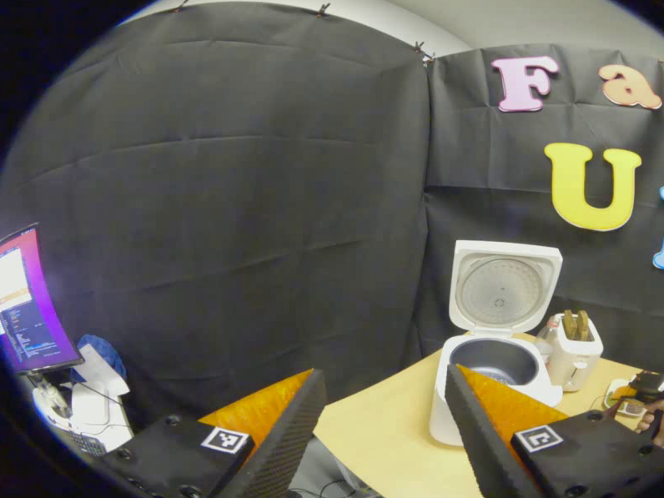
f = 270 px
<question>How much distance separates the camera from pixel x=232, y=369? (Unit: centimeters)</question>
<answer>74.9 centimeters</answer>
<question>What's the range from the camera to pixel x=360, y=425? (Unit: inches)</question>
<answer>19.1 inches</answer>
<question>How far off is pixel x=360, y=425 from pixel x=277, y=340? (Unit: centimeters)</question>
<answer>43.4 centimeters</answer>
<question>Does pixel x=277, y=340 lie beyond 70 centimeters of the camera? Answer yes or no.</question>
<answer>yes</answer>
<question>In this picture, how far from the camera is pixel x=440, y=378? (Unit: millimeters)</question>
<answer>425 millimeters</answer>
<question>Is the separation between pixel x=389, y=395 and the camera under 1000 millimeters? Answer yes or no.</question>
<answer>yes</answer>
